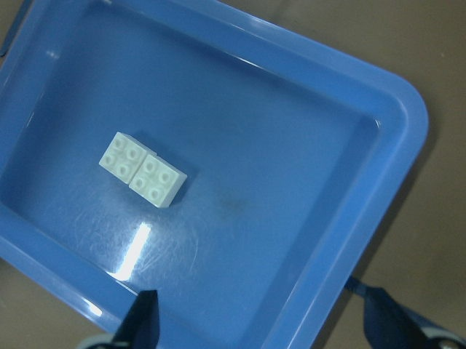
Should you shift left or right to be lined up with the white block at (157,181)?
Left
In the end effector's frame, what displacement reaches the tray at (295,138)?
Right by 3.6 cm, up by 7.4 cm and forward by 11.9 cm
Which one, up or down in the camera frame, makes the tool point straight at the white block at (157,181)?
Up
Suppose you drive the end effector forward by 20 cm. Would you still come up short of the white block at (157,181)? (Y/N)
N
